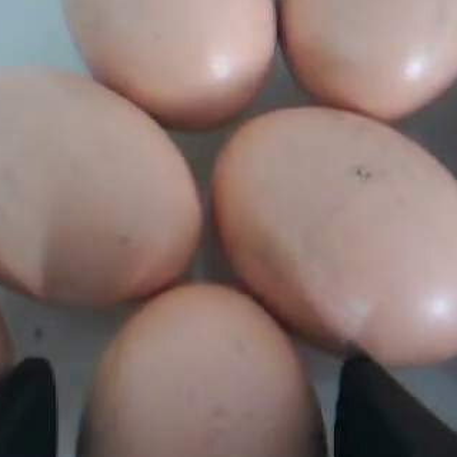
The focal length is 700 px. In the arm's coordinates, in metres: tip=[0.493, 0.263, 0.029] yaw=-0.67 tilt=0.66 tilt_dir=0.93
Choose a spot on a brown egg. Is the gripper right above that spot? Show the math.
Brown egg: at (202, 449)
Where the gripper would land: (201, 404)
Offset right in the picture ~ 0.001 m
Offset up in the picture ~ -0.007 m
Picture right, in the arm's axes = (cos(yaw), sin(yaw)) = (cos(-0.67), sin(-0.67)) = (0.784, -0.621)
Picture up, in the arm's axes = (-sin(yaw), cos(yaw)) = (0.621, 0.784)
Move = offset right * picture right + offset up * picture up = 0.001 * (0.784, -0.621) + (-0.007) * (0.621, 0.784) = (-0.004, -0.006) m
Target = tip + move = (0.493, 0.263) + (-0.004, -0.006) = (0.489, 0.257) m
Length of the move = sqrt((-0.004)**2 + (-0.006)**2) = 0.007 m
Lined up (within 0.02 m)? 0.007 < 0.02, so yes
